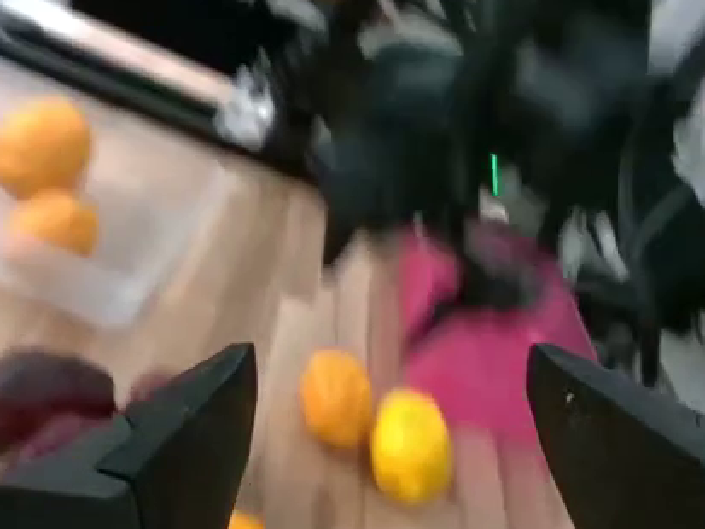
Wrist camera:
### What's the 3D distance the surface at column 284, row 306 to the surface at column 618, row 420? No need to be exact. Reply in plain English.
Taking depth into account, the surface at column 284, row 306 and the surface at column 618, row 420 are 46 centimetres apart.

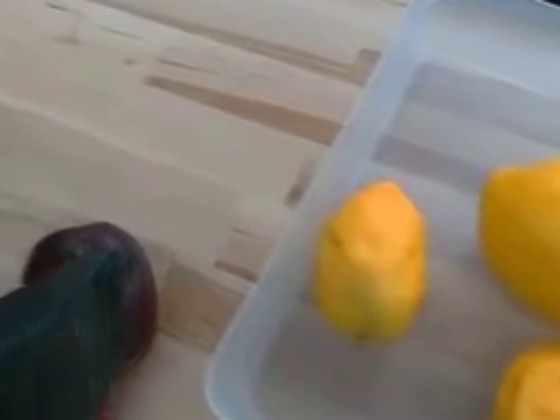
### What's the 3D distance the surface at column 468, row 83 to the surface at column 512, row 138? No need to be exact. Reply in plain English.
Taking depth into account, the surface at column 468, row 83 and the surface at column 512, row 138 are 4 centimetres apart.

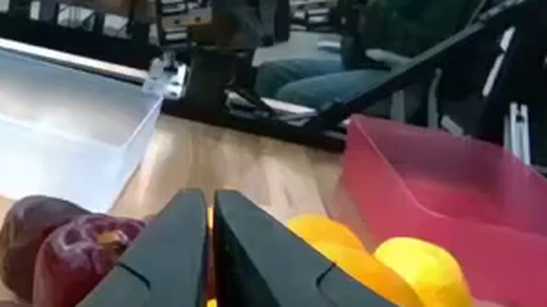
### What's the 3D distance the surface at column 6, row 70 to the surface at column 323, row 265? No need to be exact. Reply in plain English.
Taking depth into account, the surface at column 6, row 70 and the surface at column 323, row 265 are 69 centimetres apart.

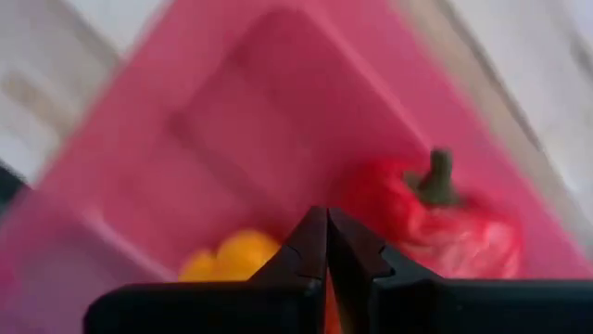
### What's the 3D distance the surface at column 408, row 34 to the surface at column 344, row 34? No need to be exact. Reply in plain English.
Taking depth into account, the surface at column 408, row 34 and the surface at column 344, row 34 are 3 centimetres apart.

